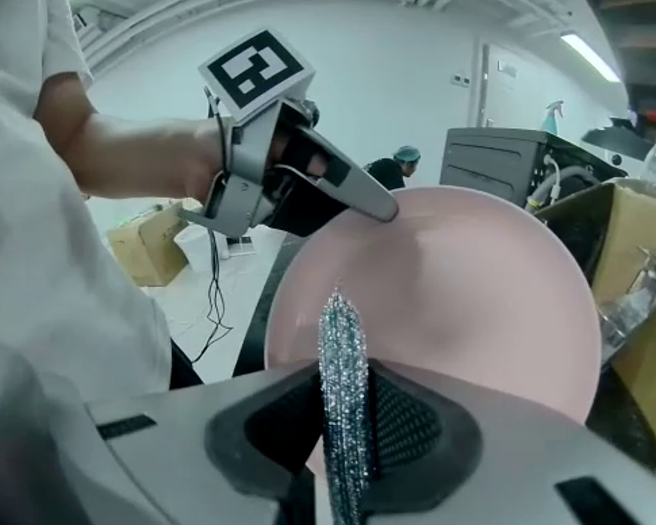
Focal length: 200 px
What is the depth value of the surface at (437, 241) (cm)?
16.9

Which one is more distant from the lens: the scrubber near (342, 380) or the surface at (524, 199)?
surface at (524, 199)

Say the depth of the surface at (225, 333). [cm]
128.1

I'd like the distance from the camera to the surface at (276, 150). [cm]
13.8

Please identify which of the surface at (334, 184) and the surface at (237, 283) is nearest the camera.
surface at (334, 184)

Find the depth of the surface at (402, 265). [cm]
18.4

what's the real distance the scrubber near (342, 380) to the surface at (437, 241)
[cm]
14.7

